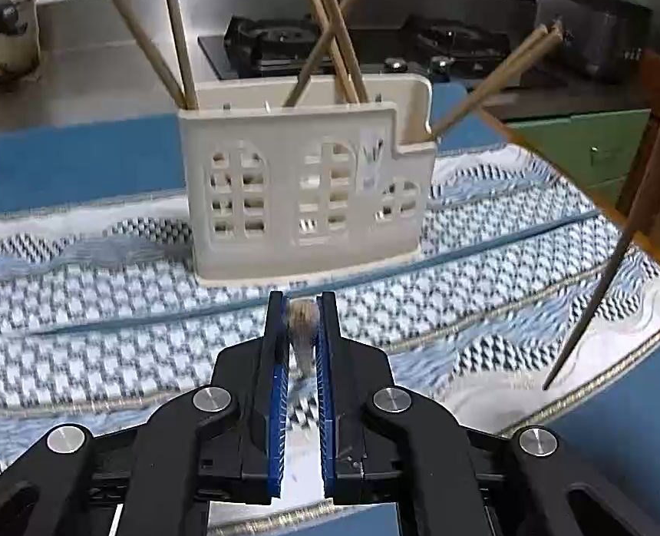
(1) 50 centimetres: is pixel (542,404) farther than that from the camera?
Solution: no
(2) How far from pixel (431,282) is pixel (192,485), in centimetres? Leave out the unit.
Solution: 34.5
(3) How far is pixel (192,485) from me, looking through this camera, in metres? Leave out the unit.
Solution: 0.066
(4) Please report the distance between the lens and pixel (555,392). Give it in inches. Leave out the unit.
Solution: 12.5
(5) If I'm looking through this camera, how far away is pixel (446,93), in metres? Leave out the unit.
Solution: 0.661
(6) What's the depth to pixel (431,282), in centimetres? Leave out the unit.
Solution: 39.3
